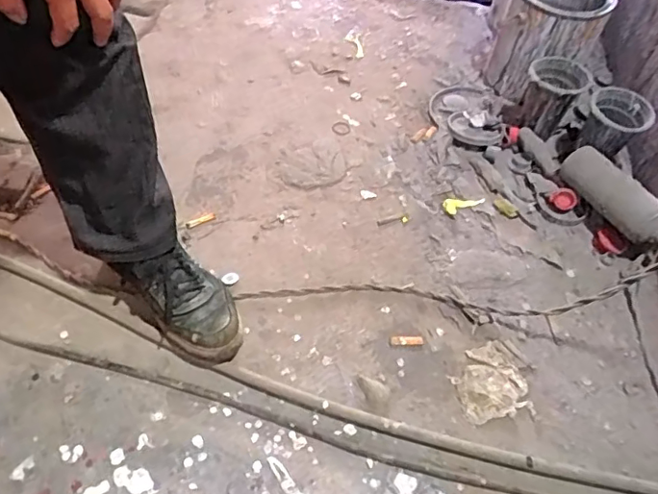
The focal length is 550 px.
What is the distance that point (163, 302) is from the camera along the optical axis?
2.287ft

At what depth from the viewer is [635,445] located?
0.723 meters

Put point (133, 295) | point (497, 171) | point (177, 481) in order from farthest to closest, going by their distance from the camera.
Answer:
point (497, 171) > point (133, 295) > point (177, 481)

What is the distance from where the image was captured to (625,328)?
81.7 cm

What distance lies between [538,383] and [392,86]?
0.612 meters

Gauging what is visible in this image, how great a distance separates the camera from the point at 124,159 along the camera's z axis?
62.0 centimetres

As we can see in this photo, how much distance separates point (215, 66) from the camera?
1094 millimetres

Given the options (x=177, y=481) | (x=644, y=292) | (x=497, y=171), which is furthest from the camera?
(x=497, y=171)

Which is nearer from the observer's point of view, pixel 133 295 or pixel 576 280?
pixel 133 295

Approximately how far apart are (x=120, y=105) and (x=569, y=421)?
2.195 feet

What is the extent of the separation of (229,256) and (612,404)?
556 millimetres

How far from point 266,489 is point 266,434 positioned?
6.2cm

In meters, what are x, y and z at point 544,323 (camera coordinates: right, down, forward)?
(0.300, 0.106, 0.801)

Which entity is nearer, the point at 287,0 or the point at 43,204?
the point at 43,204

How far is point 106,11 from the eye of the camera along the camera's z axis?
474 millimetres

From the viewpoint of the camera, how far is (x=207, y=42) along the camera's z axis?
1143mm

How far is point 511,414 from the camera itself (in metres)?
0.725

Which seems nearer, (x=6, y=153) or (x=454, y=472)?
(x=454, y=472)

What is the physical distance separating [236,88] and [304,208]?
1.099 feet

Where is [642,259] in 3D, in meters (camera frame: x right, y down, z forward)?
(0.466, 0.018, 0.857)

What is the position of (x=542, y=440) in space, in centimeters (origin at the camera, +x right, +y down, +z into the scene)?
(26.2, 23.9, 71.3)

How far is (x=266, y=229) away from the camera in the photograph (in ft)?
2.824

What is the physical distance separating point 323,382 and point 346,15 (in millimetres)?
857
